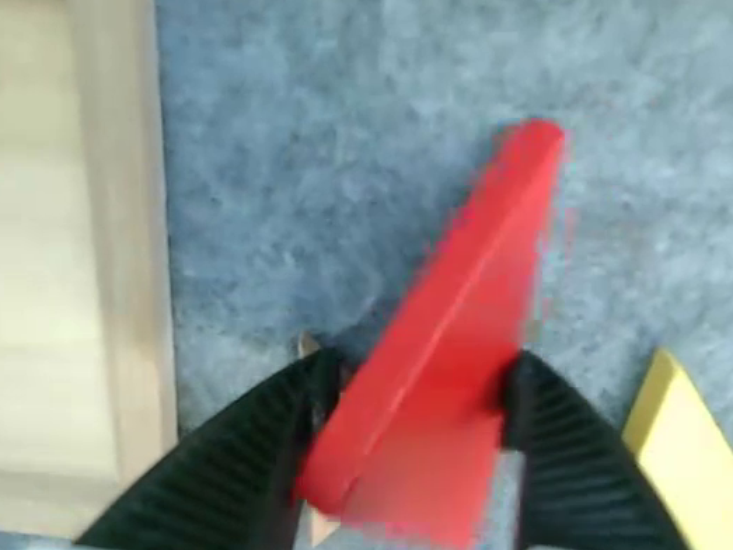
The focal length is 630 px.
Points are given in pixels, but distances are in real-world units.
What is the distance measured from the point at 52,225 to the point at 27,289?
0.01 meters

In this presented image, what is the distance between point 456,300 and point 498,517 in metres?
0.07

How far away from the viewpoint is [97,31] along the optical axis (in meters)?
0.09

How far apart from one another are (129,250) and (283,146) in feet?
0.10

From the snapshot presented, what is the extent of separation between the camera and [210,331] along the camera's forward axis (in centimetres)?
12.3

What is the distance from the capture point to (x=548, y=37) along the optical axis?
0.308ft

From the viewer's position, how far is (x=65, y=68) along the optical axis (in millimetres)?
100

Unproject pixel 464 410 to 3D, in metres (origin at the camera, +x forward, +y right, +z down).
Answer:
(0.111, 0.017, 0.024)

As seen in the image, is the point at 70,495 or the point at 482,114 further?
the point at 70,495

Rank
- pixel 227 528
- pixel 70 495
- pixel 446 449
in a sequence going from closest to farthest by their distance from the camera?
pixel 227 528
pixel 446 449
pixel 70 495

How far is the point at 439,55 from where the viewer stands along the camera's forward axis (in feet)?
0.32

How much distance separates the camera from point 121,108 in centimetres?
9.5

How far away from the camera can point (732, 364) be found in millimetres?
118

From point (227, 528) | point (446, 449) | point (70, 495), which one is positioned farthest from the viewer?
point (70, 495)

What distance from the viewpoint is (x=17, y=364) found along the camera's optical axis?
0.13m

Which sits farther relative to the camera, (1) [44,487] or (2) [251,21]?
(1) [44,487]

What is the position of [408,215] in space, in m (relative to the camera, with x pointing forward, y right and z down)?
(0.109, 0.007, -0.010)

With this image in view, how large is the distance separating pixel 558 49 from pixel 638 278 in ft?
0.14

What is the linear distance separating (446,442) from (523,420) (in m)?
0.02

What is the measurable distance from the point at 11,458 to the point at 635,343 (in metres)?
0.13

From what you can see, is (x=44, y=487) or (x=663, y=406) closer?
(x=663, y=406)

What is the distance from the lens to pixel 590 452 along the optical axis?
0.09 m

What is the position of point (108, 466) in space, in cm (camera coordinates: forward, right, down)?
(13.8, -5.5, 4.1)
